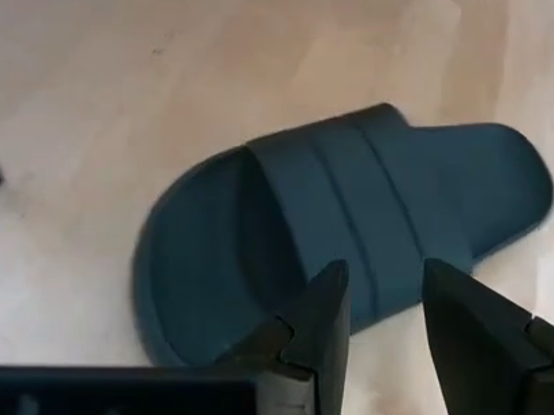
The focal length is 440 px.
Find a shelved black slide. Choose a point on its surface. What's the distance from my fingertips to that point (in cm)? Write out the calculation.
Where the fingertips would meet: at (374, 278), depth ≈ 11.0 cm
Shelved black slide: at (374, 193), depth ≈ 17.0 cm
Ahead = object depth - fingertip depth = 17.0 - 11.0 = 6.0 cm
Right of the fingertips ≈ 0.6 cm
Down from the fingertips ≈ -2.2 cm
Distance = √(ahead² + right² + down²) = √(6.0² + 0.6² + (-2.2)²) = 6.4 cm
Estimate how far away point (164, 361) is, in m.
0.149
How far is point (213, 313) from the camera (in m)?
0.155
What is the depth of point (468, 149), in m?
0.253
